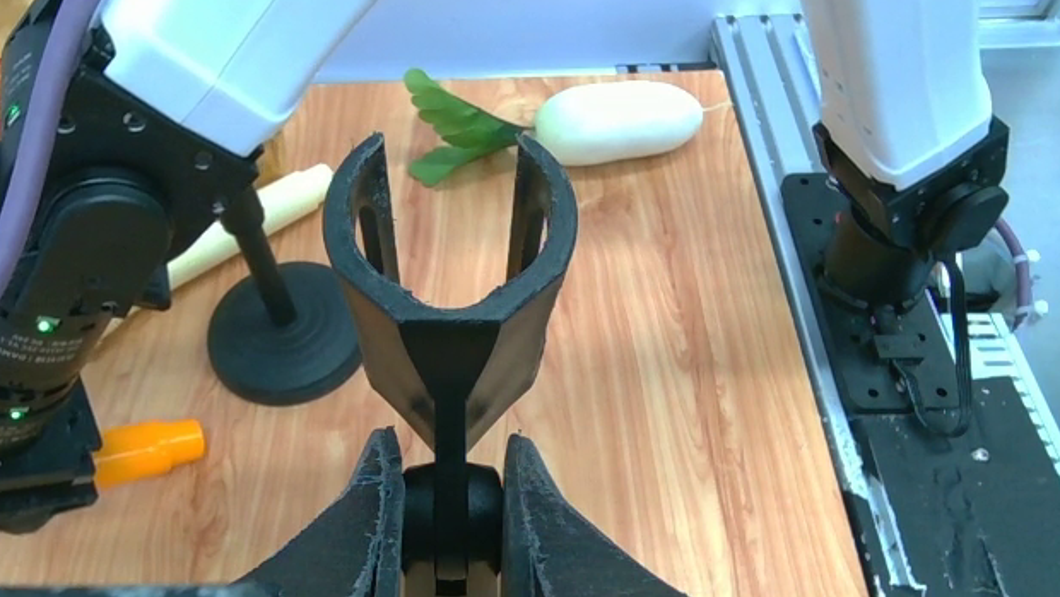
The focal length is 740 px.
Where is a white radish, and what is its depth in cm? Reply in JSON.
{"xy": [606, 122], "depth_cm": 54.1}
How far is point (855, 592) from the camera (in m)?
0.39
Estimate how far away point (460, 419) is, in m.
0.12
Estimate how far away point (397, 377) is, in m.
0.12
